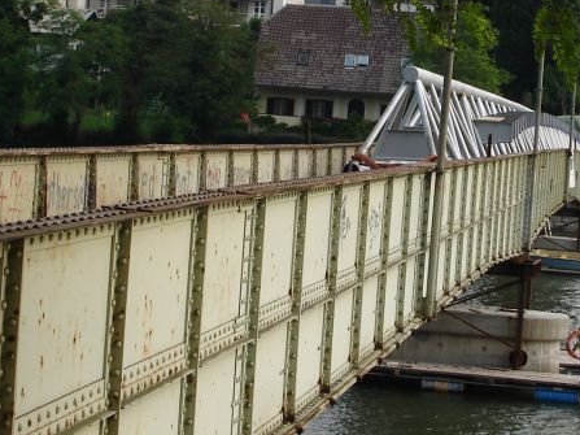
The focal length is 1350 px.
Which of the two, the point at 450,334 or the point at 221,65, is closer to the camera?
the point at 450,334

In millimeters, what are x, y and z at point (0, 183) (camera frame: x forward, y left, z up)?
(19113, 4031, 478)

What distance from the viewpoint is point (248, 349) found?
11.7 meters

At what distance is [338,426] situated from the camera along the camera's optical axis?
27554 mm

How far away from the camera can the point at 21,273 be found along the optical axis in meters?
6.95

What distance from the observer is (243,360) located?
1163 cm

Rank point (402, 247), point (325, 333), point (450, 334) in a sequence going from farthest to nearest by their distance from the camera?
point (450, 334) > point (402, 247) > point (325, 333)

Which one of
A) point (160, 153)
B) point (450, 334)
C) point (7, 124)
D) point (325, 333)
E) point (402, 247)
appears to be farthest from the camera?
point (7, 124)

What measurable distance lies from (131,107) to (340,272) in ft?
201

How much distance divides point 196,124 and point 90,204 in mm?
54414

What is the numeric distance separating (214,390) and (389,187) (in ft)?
22.6

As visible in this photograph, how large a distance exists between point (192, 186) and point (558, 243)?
36557mm

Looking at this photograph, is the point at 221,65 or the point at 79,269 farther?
the point at 221,65

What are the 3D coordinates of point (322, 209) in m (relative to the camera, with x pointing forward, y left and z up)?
(13.82, -0.33, 0.08)

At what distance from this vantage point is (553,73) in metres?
65.6

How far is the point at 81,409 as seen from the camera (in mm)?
8202

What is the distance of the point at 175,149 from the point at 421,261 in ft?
21.9

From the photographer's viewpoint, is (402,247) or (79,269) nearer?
(79,269)

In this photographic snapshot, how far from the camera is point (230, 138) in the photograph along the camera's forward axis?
7767cm

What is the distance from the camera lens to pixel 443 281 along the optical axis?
21.9 m

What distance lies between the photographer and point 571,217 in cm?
7411

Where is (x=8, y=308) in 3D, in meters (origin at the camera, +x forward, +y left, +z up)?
(6.94, 1.42, -0.45)

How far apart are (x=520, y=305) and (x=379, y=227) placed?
57.5 feet
